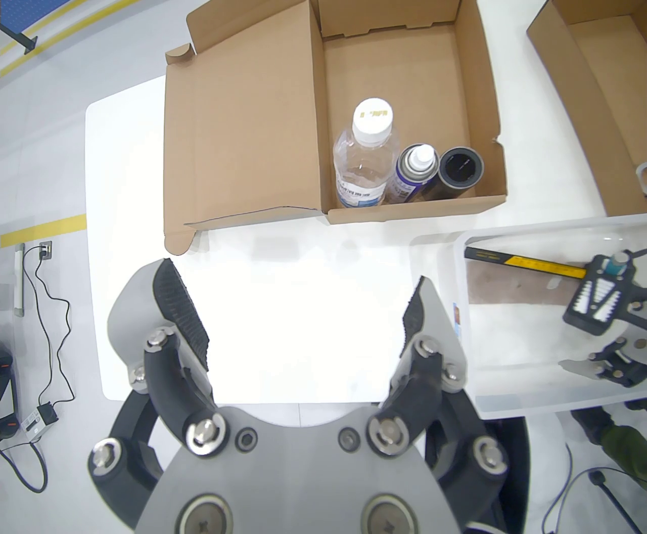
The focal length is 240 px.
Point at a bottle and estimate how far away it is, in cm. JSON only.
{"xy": [367, 149], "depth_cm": 20.7}
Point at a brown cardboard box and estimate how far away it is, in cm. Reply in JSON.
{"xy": [264, 97], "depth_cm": 33.8}
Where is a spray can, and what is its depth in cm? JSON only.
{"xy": [416, 166], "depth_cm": 24.7}
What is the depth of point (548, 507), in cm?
60.9
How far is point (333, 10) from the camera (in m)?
0.33
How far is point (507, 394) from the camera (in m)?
0.32
